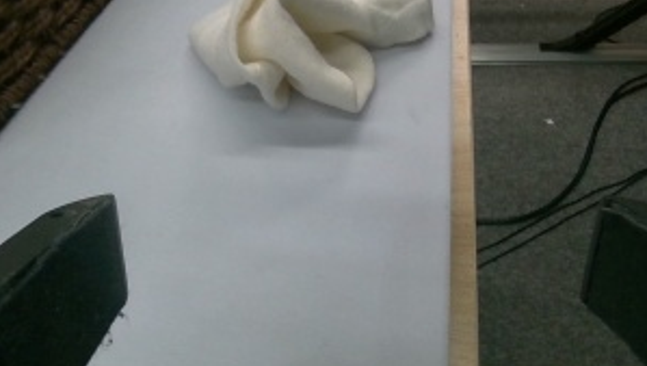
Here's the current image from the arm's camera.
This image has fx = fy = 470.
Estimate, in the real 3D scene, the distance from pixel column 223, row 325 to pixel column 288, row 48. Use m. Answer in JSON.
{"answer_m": 0.096}
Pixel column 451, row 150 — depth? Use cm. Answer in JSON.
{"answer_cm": 17.0}
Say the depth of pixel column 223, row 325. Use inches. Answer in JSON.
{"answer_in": 5.3}
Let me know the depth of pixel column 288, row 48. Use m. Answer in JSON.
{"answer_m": 0.168}
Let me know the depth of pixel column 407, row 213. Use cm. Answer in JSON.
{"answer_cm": 15.4}
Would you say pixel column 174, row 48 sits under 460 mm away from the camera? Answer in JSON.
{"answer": true}
